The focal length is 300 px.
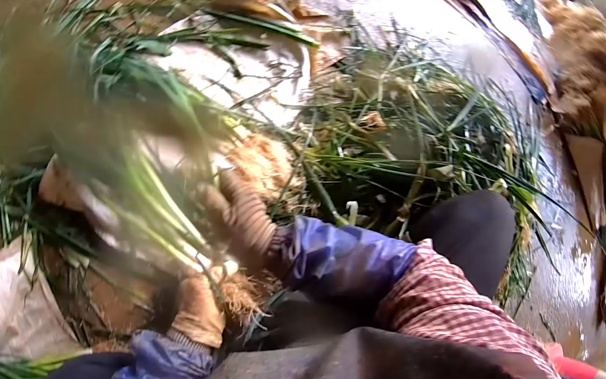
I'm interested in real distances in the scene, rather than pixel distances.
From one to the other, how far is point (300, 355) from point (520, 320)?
106.7 centimetres

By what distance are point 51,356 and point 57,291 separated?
0.19 metres

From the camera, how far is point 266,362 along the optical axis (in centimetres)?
25.4

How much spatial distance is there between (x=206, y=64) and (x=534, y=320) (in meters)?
1.50

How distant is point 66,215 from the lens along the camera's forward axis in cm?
59.8

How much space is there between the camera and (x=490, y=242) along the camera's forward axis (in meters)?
0.41

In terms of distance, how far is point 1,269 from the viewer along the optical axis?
1.488 ft

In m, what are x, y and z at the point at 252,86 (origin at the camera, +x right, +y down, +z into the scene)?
(-0.130, -0.283, 0.782)

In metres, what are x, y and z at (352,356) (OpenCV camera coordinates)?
(0.044, 0.136, 0.220)

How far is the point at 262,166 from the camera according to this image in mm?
647

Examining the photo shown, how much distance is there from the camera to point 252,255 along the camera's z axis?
37.6cm

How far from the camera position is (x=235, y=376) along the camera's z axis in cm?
23.2

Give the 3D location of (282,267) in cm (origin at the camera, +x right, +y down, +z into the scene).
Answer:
(-2.5, 9.8, 37.2)

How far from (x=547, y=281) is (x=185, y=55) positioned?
61.61 inches

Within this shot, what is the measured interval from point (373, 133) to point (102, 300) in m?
0.80

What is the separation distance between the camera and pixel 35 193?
561 millimetres

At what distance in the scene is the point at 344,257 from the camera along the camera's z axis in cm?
36.7

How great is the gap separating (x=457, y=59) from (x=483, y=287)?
0.99 meters
